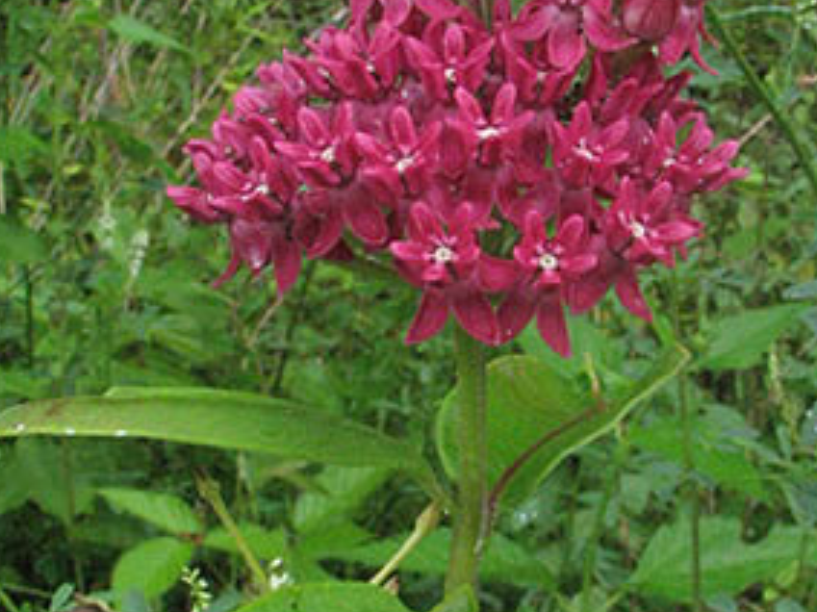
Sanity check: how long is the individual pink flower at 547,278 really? It's 1.9 cm long.
